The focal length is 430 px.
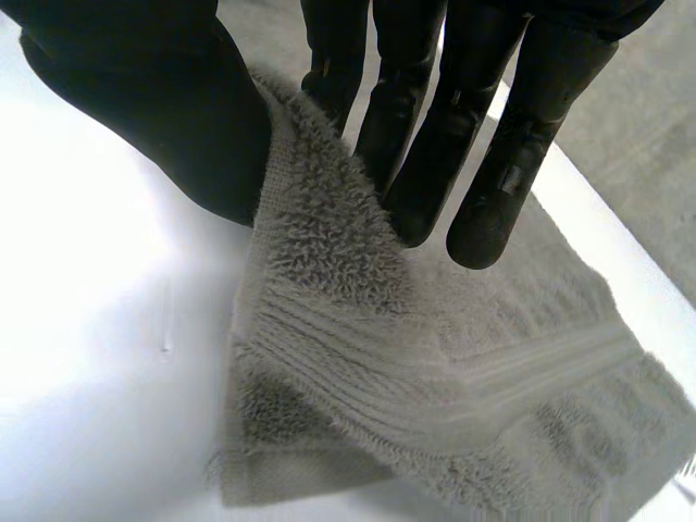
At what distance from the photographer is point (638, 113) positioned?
56.5cm

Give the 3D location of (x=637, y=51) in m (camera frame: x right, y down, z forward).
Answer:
(0.389, -0.273, 0.563)

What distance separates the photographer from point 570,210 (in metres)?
0.514

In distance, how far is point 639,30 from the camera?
0.561 meters

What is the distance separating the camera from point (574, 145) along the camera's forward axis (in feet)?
2.061

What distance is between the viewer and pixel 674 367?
1.301 feet

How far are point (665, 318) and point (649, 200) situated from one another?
182 mm

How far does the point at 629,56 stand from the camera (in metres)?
0.571

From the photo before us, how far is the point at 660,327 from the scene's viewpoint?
435mm

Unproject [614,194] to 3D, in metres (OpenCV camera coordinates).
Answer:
(0.376, -0.088, 0.590)

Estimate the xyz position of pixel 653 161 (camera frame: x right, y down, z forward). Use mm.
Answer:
(403, -126, 554)

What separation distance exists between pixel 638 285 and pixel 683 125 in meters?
0.223

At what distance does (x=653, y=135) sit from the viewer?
0.553 m

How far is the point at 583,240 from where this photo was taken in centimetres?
47.5

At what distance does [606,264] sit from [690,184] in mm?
183

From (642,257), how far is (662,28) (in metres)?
0.292
